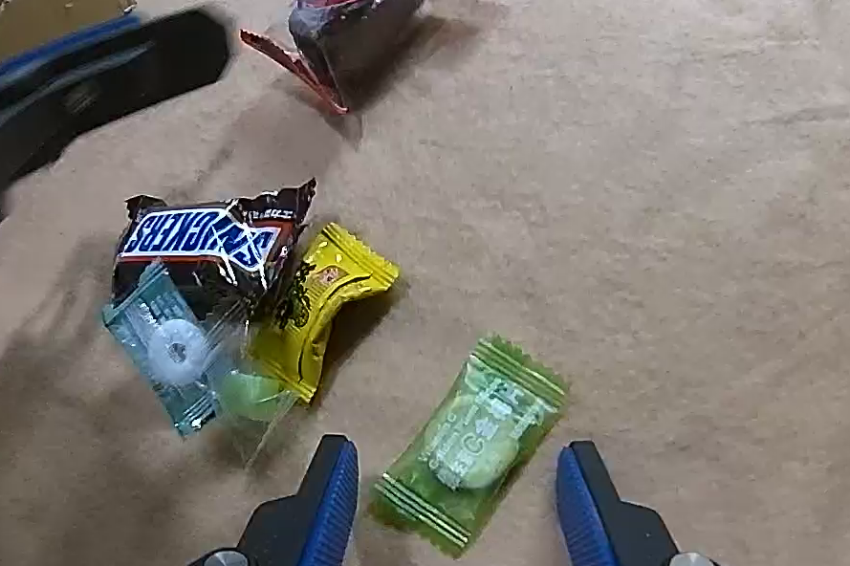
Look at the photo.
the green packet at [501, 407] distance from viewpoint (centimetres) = 13.1
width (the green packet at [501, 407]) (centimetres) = 2.2
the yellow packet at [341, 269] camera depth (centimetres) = 15.1
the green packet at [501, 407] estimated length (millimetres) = 47
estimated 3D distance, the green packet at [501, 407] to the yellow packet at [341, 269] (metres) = 0.055
